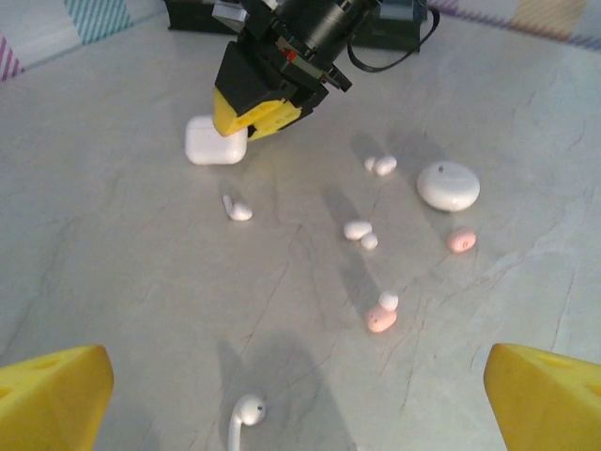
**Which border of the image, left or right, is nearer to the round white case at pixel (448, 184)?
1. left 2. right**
2. right

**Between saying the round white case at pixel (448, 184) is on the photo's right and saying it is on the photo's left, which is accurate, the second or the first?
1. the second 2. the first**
2. the first

